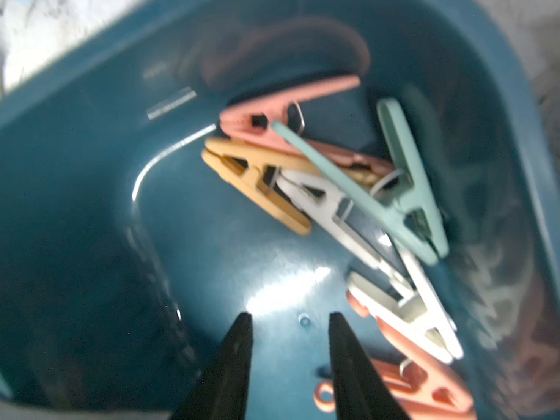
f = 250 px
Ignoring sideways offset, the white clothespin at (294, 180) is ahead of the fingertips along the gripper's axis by 0.038 m.
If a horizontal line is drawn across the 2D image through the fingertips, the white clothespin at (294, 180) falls above it.
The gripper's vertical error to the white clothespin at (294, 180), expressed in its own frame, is 0.040 m up.
